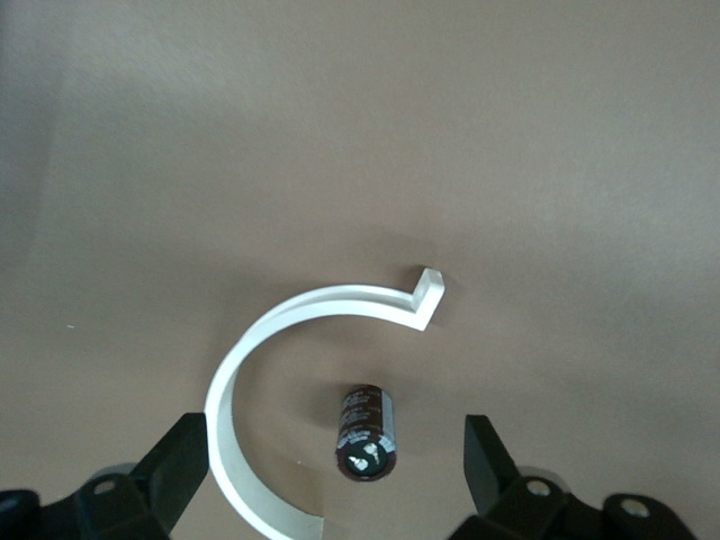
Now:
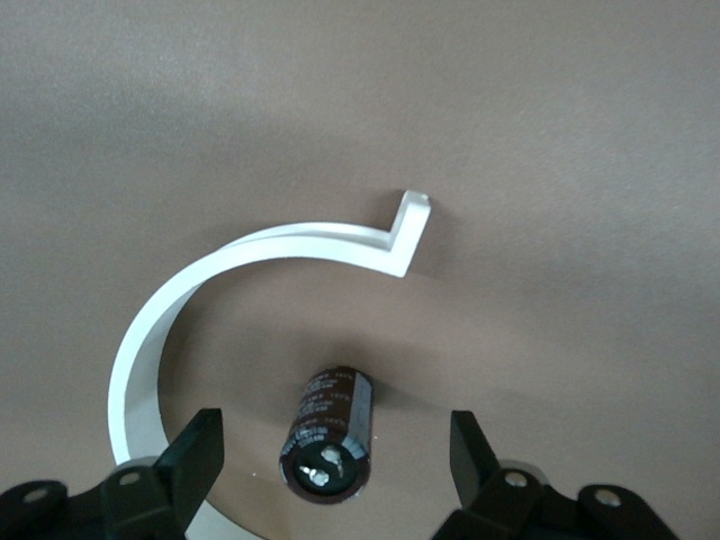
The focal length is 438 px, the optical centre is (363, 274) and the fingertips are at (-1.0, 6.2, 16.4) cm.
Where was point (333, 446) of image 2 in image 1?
[372, 444]
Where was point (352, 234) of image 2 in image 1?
[382, 295]
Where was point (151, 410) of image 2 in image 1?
[228, 414]
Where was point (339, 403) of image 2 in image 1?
[374, 413]
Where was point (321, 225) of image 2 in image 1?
[357, 287]
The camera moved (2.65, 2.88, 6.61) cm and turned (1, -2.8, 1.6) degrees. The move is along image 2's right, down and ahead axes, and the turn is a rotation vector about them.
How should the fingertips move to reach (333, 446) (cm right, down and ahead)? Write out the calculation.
In image 1: (372, 444)
Lens distortion: small
With the camera's turn undone = (372, 444) rotated by (-1, 2.8, -1.6) degrees = (398, 453)
Shift in x = 398 - 333 = 65 px
Pixels from centre = 398 - 363 = 35 px
Depth = (focal length * move right - pixels from centre * move ahead) / shift = (438 * 2.65 - 35 * 6.61) / 65 = (1160.7 - 231.35) / 65 = 929.35 / 65 = 14.3 cm
Right of the camera = (x - centre x) * depth / focal length = (333 - 363) * 14.3 / 438 = -1.0 cm
Down from the camera = (y - centre y) * depth / focal length = (446 - 274) * 14.3 / 438 = 5.6 cm
Offset = (right, down, depth) - fingertips = (-1.0, 5.6, 14.3) - (-1.0, 6.2, 16.4) = (0.0, -0.6, -2.1) cm
Would closing now pinch that exact spot? yes
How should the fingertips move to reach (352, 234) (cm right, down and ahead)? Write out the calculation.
In image 1: (382, 295)
Lens distortion: small
With the camera's turn undone = (382, 295) rotated by (-1, 2.8, -1.6) degrees = (404, 302)
Shift in y = 302 - 234 = 68 px
Pixels from centre = 302 - 274 = 28 px
Depth = (focal length * move down - pixels from centre * move ahead) / shift = (438 * 2.88 - 28 * 6.61) / 68 = (1261.44 - 185.08) / 68 = 1076.36 / 68 = 15.8 cm
Right of the camera = (x - centre x) * depth / focal length = (352 - 363) * 15.8 / 438 = -0.4 cm
Down from the camera = (y - centre y) * depth / focal length = (234 - 274) * 15.8 / 438 = -1.4 cm
Offset = (right, down, depth) - fingertips = (-0.4, -1.4, 15.8) - (-1.0, 6.2, 16.4) = (0.6, -7.6, -0.6) cm
Would closing now pinch that exact spot? no
